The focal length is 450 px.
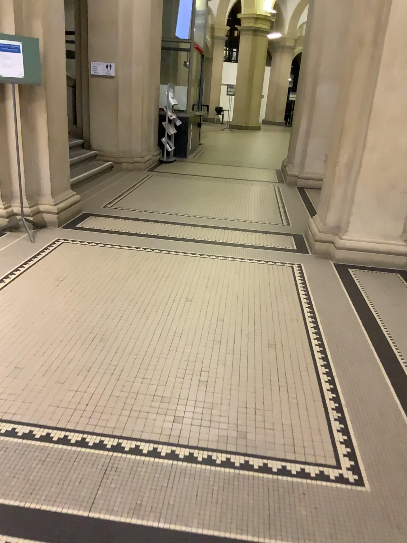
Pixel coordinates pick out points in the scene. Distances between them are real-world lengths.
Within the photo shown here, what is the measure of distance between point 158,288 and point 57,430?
1652 mm

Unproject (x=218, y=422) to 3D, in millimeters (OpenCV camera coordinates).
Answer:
(75, 749, 2150)

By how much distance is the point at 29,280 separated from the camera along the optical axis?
3.50 m

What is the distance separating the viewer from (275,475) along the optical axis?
187 cm

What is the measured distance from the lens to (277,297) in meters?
3.53

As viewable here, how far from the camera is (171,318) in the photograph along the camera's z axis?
3.11 meters

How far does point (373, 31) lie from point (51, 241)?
349 cm

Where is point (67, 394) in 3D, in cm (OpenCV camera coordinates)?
(-68, 65, 225)

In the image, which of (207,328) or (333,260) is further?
(333,260)

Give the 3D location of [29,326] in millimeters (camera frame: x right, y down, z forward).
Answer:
(-1097, 387, 2846)

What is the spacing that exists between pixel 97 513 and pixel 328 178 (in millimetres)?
3870

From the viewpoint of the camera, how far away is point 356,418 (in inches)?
88.3

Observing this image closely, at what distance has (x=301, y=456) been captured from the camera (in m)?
1.98

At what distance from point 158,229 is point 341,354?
8.94 feet

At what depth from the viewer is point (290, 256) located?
4457mm

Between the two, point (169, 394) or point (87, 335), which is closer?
point (169, 394)

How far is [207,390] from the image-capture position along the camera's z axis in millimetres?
2379

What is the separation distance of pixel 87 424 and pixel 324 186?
3.56m

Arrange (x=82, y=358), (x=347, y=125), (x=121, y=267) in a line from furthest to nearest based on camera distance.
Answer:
(x=347, y=125)
(x=121, y=267)
(x=82, y=358)

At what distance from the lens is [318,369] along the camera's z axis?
263cm

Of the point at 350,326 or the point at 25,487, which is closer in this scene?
the point at 25,487

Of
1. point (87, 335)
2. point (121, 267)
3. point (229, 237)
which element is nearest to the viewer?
point (87, 335)

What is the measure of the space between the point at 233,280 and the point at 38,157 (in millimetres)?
2469
